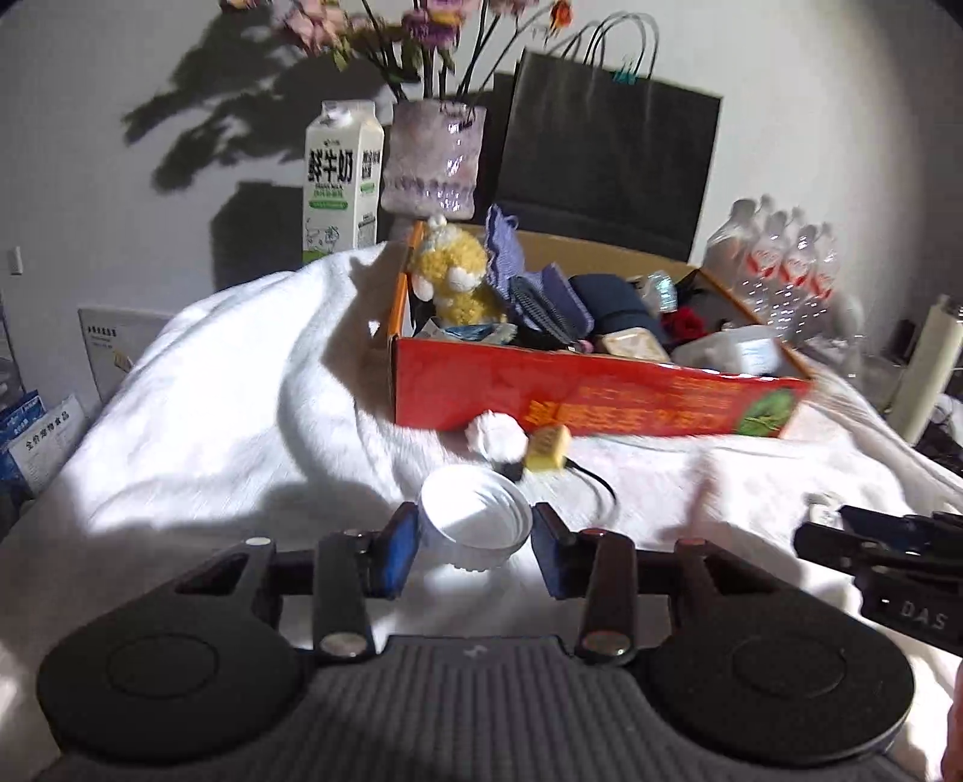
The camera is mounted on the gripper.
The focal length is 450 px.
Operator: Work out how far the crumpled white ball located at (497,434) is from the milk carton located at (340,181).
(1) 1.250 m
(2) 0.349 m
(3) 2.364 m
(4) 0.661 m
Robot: (2)
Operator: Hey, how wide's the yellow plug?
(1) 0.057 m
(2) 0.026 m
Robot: (2)
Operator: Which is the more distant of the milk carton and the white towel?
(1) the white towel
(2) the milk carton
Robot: (2)
